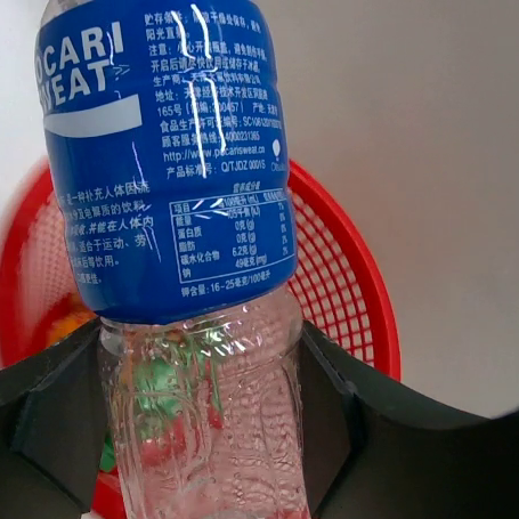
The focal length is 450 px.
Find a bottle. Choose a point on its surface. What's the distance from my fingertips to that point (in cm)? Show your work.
Where the fingertips would meet: pixel (204, 330), depth ≈ 14.9 cm
Bottle: pixel (167, 143), depth ≈ 12.2 cm
Forward = object depth − fingertip depth = 12.2 − 14.9 = -2.7 cm
Right of the fingertips ≈ -0.9 cm
Down from the fingertips ≈ -5.4 cm
Straight-line distance = √(forward² + right² + down²) = √((-2.7)² + (-0.9)² + (-5.4)²) = 6.1 cm
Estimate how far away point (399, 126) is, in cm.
37.9
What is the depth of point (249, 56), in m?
0.131
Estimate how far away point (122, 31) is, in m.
0.119
